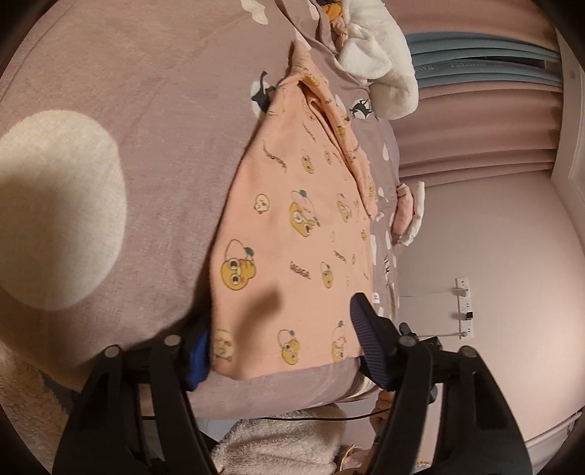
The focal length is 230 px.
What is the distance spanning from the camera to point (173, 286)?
0.082m

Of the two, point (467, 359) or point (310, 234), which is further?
point (310, 234)

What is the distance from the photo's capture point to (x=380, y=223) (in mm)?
620

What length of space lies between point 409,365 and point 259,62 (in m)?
0.246

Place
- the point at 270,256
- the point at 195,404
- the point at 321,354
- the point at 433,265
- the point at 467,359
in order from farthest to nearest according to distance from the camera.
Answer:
1. the point at 433,265
2. the point at 321,354
3. the point at 270,256
4. the point at 195,404
5. the point at 467,359

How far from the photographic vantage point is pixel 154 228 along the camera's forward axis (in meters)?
0.077

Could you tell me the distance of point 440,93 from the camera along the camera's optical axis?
0.974 metres

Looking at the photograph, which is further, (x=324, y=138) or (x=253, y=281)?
(x=324, y=138)

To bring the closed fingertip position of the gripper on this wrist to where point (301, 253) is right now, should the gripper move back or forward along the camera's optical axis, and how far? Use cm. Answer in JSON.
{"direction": "forward", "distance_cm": 4.2}

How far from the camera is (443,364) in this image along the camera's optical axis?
6.5 centimetres

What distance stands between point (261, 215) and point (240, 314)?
60 mm

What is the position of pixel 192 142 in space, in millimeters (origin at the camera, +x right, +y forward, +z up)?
(-50, 97, 48)

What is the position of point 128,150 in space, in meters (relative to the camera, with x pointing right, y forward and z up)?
(-0.065, 0.066, 0.035)

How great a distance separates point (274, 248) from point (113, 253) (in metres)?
0.096

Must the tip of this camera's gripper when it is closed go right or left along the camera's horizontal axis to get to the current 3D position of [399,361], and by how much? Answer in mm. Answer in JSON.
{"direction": "right", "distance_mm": 40}

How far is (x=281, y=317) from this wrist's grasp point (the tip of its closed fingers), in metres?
0.019

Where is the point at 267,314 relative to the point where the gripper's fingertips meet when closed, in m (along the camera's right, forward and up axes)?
(-0.015, -0.004, -0.010)

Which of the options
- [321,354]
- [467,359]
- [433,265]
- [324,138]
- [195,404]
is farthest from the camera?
[433,265]

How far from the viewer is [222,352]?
0.093 m

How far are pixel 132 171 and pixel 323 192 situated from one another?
19.1cm

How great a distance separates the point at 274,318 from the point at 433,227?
1678mm

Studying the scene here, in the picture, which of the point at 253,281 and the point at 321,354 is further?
the point at 321,354

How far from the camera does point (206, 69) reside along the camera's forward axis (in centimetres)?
10.5

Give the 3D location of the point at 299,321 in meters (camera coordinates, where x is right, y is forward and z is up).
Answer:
(0.005, 0.157, -0.060)

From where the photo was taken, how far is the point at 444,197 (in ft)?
4.964

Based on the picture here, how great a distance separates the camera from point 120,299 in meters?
0.061
